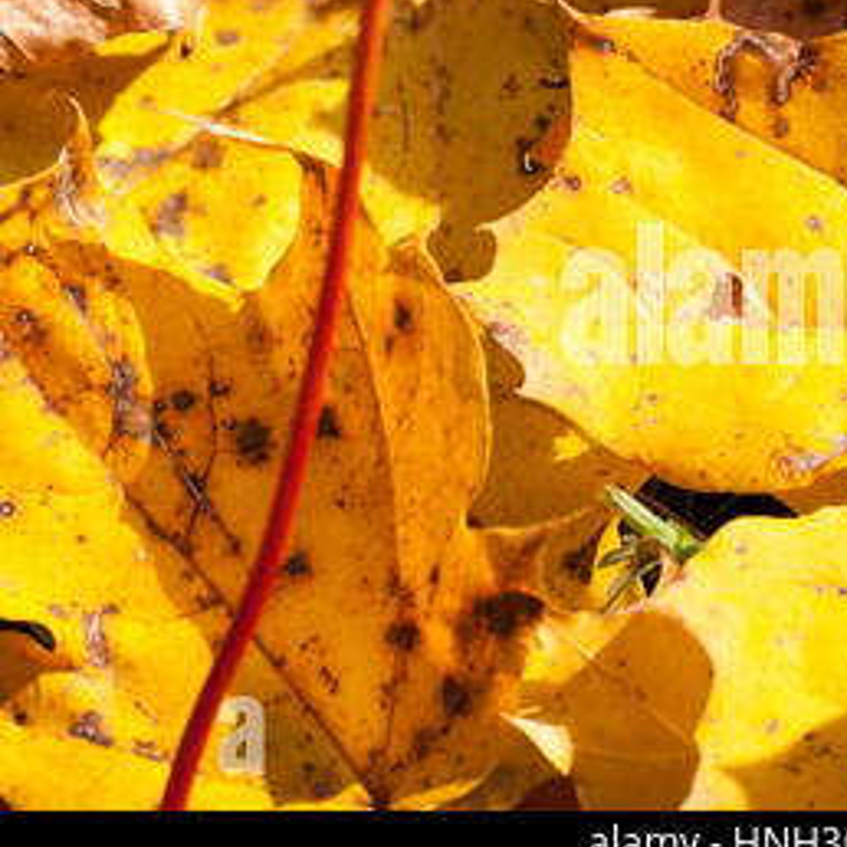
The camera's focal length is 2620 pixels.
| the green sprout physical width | 1.2 cm |
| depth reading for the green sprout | 31.9 cm |
